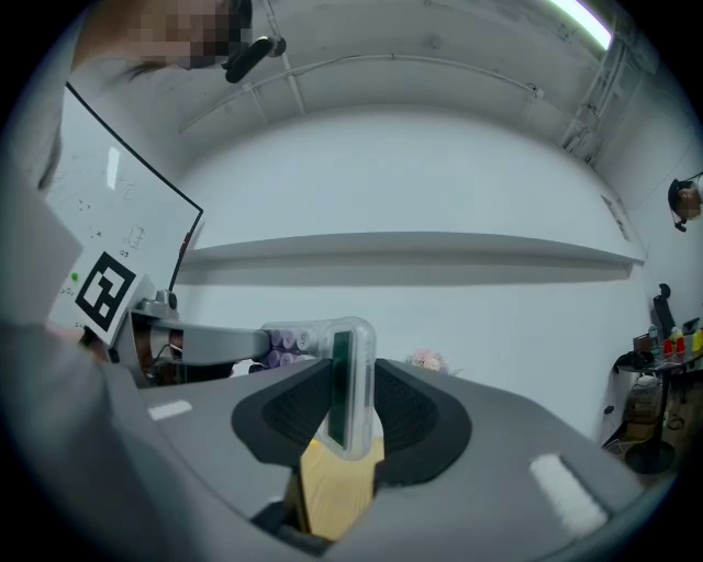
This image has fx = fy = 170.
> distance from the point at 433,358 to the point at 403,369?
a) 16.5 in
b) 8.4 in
a
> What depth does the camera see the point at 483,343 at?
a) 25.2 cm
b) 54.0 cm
b
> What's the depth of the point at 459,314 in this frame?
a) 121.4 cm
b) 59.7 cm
b
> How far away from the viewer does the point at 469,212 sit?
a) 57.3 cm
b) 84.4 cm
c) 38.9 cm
a
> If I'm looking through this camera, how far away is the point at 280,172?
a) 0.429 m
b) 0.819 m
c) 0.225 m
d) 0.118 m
b
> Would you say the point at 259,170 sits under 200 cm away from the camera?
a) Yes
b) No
a
